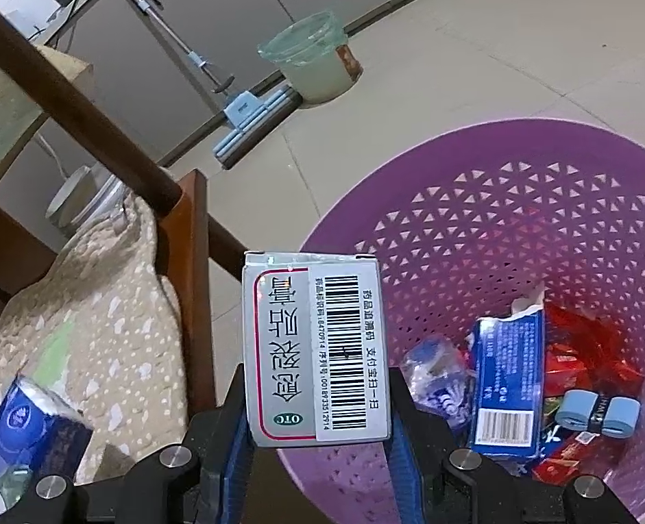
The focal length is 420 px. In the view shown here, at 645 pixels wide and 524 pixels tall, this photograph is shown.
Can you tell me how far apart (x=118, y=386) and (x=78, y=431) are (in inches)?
3.42

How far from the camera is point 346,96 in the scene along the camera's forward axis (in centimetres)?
118.6

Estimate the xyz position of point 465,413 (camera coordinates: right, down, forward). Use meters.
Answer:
(0.093, 0.098, 0.251)

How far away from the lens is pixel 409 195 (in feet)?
0.808

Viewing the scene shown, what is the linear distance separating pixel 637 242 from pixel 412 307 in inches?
6.10

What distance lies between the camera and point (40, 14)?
1.353 meters

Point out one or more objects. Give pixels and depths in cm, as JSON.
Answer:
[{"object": "green bucket", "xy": [313, 59], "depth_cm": 110.3}, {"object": "tissue pack", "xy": [27, 445], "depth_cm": 12.2}, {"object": "grey medicine box", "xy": [315, 351], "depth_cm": 9.8}, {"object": "mop", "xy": [248, 116], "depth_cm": 125.5}, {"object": "blue carton", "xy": [504, 388], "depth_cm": 25.4}]

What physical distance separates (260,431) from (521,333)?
0.232m

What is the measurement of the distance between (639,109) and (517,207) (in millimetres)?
701

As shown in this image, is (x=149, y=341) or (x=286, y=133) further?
(x=286, y=133)

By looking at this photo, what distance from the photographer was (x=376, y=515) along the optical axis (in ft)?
0.498

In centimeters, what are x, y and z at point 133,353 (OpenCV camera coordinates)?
(-11.2, 5.4, 22.9)

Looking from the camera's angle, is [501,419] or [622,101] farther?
[622,101]

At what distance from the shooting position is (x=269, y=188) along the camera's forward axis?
1.110m

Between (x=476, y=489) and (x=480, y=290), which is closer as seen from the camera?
(x=476, y=489)

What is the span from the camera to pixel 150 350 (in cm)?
21.7

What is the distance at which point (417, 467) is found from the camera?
75 millimetres

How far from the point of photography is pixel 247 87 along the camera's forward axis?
1.484 meters
